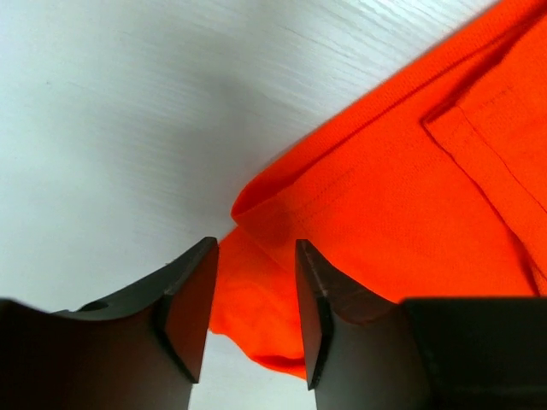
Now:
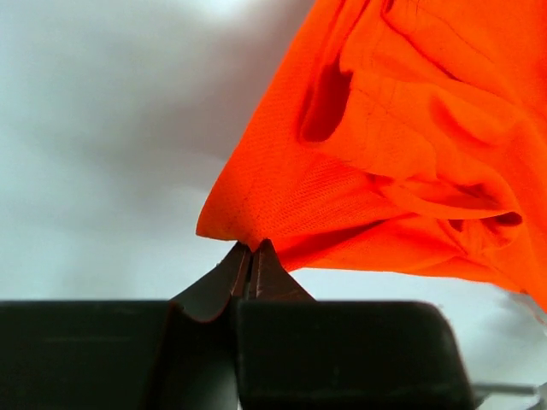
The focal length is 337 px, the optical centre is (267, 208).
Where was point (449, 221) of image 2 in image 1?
out of view
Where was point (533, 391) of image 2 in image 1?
out of view
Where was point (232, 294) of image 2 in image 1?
on the gripper
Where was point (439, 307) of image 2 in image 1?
out of view
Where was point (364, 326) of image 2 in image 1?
on the gripper
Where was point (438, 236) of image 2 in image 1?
out of view
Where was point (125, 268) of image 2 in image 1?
out of view
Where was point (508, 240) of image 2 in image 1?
out of view
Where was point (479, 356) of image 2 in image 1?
out of view
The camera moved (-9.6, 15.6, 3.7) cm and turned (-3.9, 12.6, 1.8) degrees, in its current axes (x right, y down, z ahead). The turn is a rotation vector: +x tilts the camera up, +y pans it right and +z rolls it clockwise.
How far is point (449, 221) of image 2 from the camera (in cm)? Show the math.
In image 1: out of view, so can't triangulate
Depth by eye ≈ 25.7 cm
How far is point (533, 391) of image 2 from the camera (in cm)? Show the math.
In image 1: out of view, so can't triangulate
Depth by eye ≈ 67.5 cm
